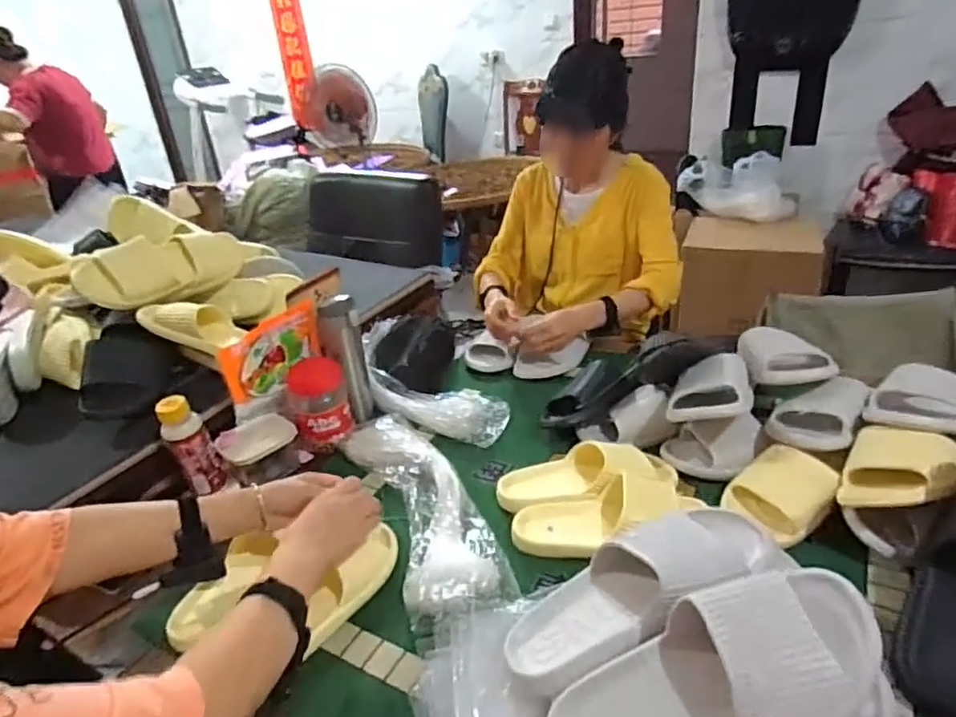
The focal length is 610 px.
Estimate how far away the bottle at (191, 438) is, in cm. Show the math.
Edge pixels: (164, 397), (217, 491)
Real size parallel to the image plane ~ 16.0 cm
Size in the image = sqrt((217 - 164)**2 + (491 - 397)**2) = 108 px
Distance from the camera = focal length * real size / size in the image = 610 * 16.0 / 108 = 90.4 cm
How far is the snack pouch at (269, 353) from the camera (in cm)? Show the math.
Edge pixels: (219, 370), (318, 338)
Real size parallel to the image plane ~ 17.2 cm
Size in the image = sqrt((318 - 219)**2 + (370 - 338)**2) = 104 px
Distance from the camera = focal length * real size / size in the image = 610 * 17.2 / 104 = 100.9 cm
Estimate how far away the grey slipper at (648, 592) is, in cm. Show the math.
Edge pixels: (507, 664), (760, 528)
Real size parallel to the image plane ~ 28.0 cm
Size in the image = sqrt((760 - 507)**2 + (664 - 528)**2) = 287 px
Distance from the camera = focal length * real size / size in the image = 610 * 28.0 / 287 = 59.5 cm
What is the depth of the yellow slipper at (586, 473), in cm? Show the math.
Edge pixels: (496, 499), (674, 468)
Real size parallel to the image plane ~ 25.1 cm
Size in the image = sqrt((674 - 496)**2 + (499 - 468)**2) = 181 px
Distance from the camera = focal length * real size / size in the image = 610 * 25.1 / 181 = 84.6 cm
